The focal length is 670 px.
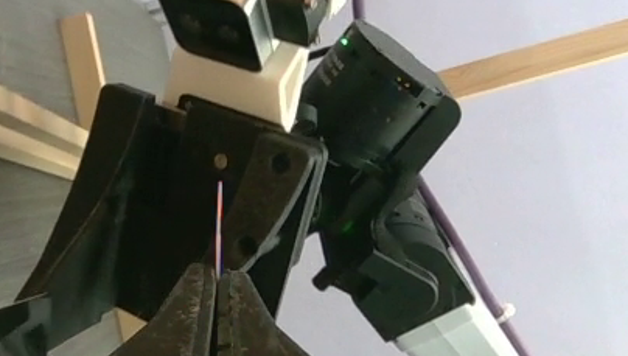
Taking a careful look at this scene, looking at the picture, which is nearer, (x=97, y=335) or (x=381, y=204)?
(x=381, y=204)

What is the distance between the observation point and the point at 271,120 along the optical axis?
260 millimetres

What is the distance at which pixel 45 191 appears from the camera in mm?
409

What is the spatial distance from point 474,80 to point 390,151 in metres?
0.189

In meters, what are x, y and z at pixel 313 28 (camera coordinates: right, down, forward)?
(-0.001, -0.056, 0.258)

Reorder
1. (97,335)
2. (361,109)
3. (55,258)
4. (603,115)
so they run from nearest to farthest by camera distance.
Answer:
(55,258), (361,109), (97,335), (603,115)

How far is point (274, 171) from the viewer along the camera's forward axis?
0.242 meters

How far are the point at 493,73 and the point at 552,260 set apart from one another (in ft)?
1.783

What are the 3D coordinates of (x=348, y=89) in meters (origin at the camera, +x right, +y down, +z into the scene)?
(0.015, -0.041, 0.318)

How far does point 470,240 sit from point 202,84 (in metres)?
0.760

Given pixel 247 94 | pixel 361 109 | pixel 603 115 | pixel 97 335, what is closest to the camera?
pixel 247 94

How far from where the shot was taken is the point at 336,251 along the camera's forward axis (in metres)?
0.359

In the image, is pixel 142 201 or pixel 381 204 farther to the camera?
pixel 381 204

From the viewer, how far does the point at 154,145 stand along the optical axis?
0.266 meters

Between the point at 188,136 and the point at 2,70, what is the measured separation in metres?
0.198

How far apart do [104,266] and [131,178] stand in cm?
3.8

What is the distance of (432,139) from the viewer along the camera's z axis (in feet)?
1.122

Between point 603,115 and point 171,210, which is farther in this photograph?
point 603,115

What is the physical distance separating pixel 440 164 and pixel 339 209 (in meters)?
0.639

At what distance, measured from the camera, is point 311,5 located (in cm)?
25.1

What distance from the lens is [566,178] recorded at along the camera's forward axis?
3.191 ft

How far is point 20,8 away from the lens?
1.459 ft

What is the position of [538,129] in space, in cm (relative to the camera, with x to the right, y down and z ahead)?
(30.3, -6.5, 97.3)
